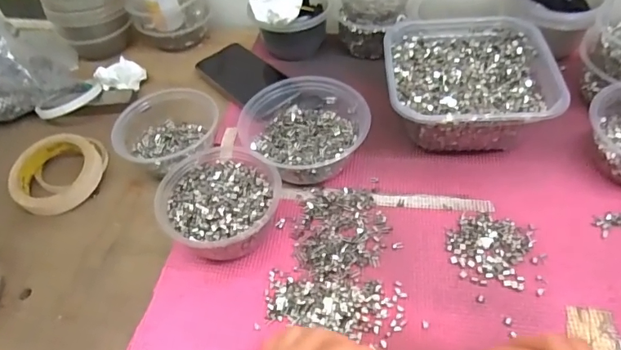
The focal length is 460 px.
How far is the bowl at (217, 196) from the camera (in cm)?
45.4
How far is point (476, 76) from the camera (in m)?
0.494
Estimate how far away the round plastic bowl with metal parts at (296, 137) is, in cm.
51.2
